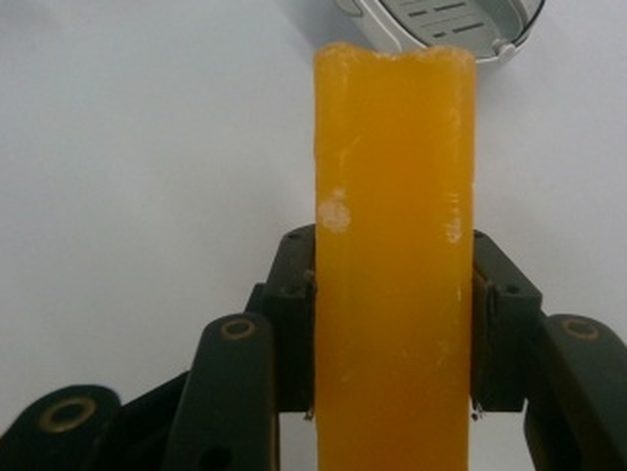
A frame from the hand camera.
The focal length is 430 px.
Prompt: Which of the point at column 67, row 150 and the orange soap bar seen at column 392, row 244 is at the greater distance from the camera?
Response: the point at column 67, row 150

